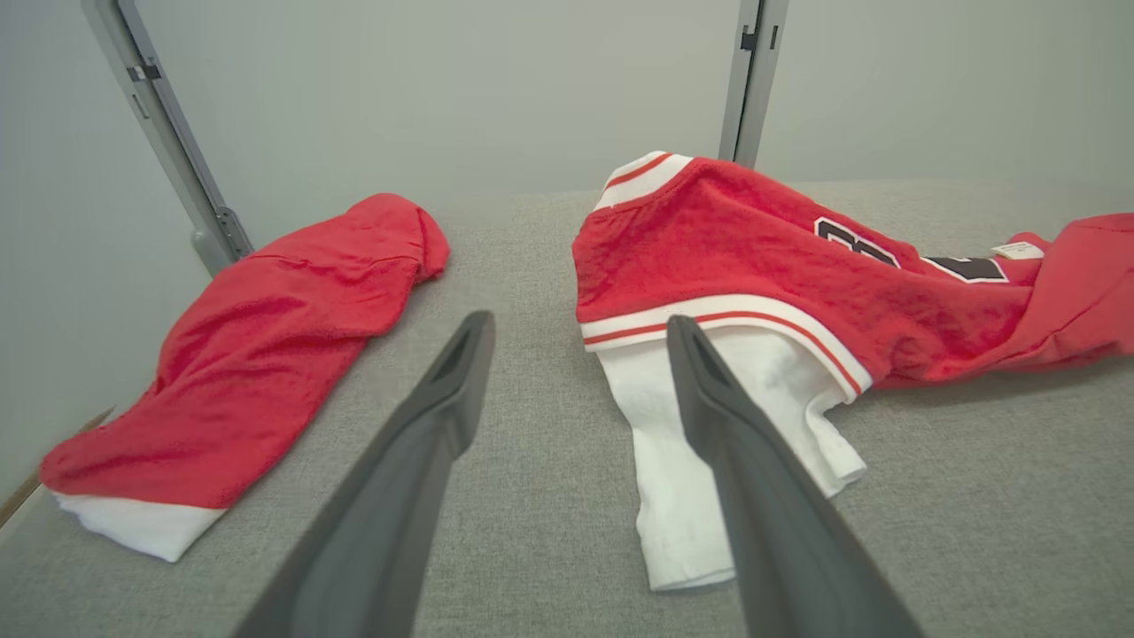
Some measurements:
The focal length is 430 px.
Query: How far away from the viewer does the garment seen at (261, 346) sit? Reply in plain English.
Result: From the viewpoint of this photo, the garment seen at (261, 346) is 22.5 cm away.
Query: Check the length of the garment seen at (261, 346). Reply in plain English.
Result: The span of the garment seen at (261, 346) along its longest direction is 26.3 cm.
